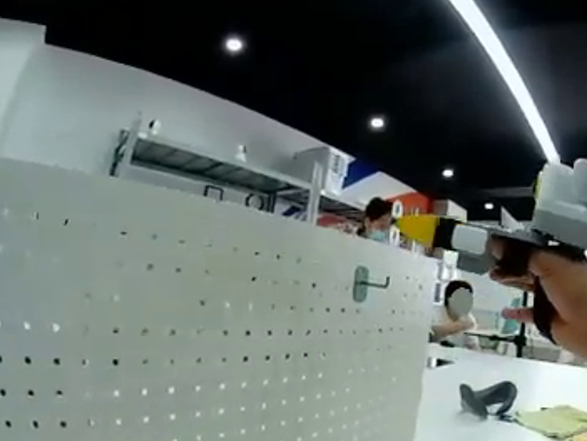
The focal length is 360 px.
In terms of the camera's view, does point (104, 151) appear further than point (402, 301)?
Yes

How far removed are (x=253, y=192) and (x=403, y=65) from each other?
1.722m

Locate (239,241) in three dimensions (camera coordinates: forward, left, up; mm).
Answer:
(325, 50, -18)

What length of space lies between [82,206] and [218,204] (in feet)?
0.398

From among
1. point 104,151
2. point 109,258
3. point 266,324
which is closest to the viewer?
point 109,258

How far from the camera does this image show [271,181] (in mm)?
2855

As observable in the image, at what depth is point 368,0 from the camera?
2075mm

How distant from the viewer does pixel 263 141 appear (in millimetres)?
3348

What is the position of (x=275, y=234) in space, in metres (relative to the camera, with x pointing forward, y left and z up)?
(0.350, 0.018, -0.014)

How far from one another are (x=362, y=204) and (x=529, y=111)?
1.734 m

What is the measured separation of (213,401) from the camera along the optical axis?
0.959ft

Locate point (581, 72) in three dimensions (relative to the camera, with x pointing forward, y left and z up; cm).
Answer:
(197.5, -216.2, 136.0)

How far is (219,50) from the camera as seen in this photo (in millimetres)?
2737

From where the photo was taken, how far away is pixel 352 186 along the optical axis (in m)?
4.132

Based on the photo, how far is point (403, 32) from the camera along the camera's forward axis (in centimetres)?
232.3

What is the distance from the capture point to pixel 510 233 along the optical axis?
0.746ft

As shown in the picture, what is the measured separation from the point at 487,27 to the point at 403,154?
9.426 ft

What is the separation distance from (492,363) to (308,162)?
90.76 inches

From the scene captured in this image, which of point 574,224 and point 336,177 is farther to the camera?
point 336,177

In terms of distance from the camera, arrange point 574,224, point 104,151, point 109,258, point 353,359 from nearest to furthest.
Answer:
point 574,224 < point 109,258 < point 353,359 < point 104,151

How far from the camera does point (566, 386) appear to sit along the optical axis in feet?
3.117

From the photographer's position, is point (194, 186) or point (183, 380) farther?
point (194, 186)

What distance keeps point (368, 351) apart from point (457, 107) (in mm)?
3359
